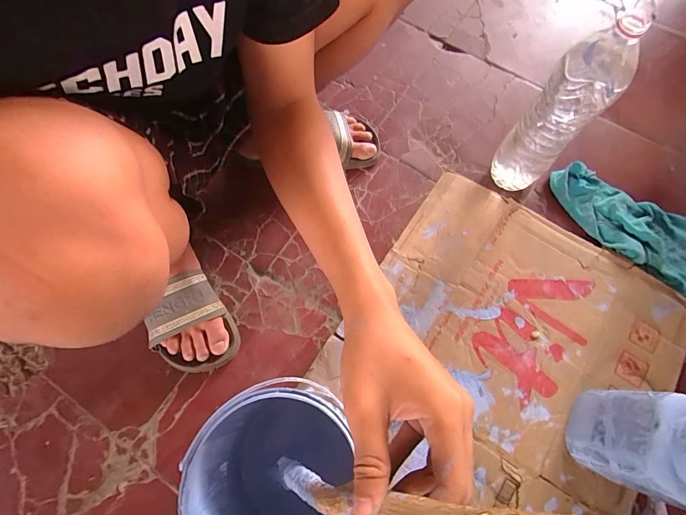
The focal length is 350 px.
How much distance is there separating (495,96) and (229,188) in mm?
580

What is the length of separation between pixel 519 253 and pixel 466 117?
0.32 metres

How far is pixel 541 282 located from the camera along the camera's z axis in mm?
588

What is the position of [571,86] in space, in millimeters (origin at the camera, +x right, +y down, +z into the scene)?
(282, -211, 419)

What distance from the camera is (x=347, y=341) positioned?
0.24 m

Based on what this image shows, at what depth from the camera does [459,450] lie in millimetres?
191

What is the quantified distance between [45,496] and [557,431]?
0.75 meters

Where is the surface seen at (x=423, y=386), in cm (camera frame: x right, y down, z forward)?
(4.9, 7.7, 20.8)

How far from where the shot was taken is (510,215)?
61.9 centimetres

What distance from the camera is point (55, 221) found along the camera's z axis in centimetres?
16.6

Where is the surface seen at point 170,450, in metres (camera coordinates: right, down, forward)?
(-0.249, 0.281, 0.530)

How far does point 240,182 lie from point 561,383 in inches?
24.99

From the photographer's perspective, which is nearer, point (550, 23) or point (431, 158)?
point (431, 158)

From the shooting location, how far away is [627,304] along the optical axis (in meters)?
0.56

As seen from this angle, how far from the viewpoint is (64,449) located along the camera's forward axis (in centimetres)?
54.5

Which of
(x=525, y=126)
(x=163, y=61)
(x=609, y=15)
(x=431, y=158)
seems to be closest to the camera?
(x=163, y=61)

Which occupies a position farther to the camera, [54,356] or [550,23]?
[550,23]

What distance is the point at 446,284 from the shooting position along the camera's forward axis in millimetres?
586

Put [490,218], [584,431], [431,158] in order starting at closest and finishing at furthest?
1. [584,431]
2. [490,218]
3. [431,158]

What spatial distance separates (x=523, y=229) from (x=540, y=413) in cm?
30.2

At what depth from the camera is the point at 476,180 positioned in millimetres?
674

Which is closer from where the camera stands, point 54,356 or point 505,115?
point 54,356

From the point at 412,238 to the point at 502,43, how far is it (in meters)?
0.53
